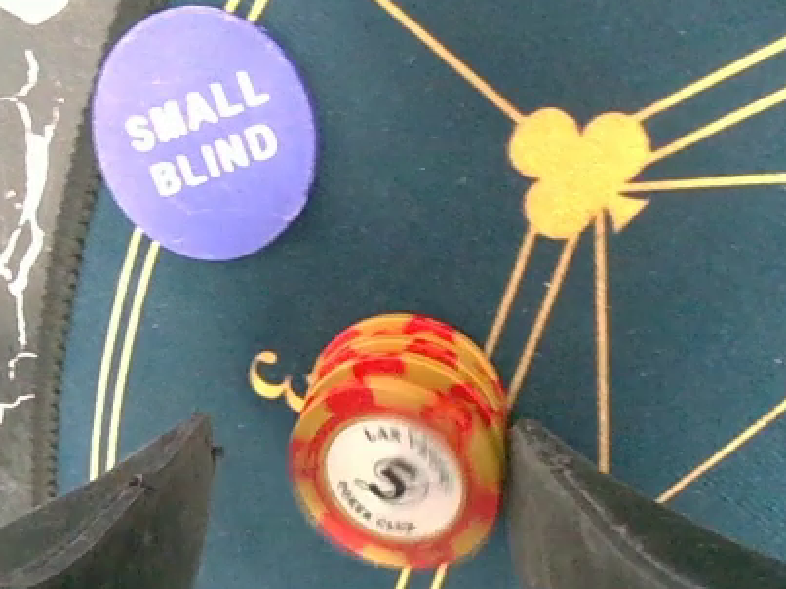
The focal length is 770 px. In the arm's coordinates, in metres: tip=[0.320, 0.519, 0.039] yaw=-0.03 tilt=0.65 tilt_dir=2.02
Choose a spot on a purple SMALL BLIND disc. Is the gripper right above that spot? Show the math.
Purple SMALL BLIND disc: pixel (203, 119)
Going straight down, the gripper lands at: (356, 435)
Offset right in the picture: about -0.032 m
Offset up in the picture: about 0.059 m
Picture right, in the arm's axes = (cos(yaw), sin(yaw)) = (cos(-0.03), sin(-0.03)) = (1.000, -0.030)
Picture up, in the arm's axes = (-sin(yaw), cos(yaw)) = (0.030, 1.000)
Move = offset right * picture right + offset up * picture up = -0.032 * (1.000, -0.030) + 0.059 * (0.030, 1.000) = (-0.030, 0.060) m
Target = tip + move = (0.320, 0.519) + (-0.030, 0.060) = (0.290, 0.579) m
Distance to move = sqrt((-0.030)^2 + 0.060^2) = 0.067 m
Lined up (within 0.02 m)? 0.067 >= 0.02, so no
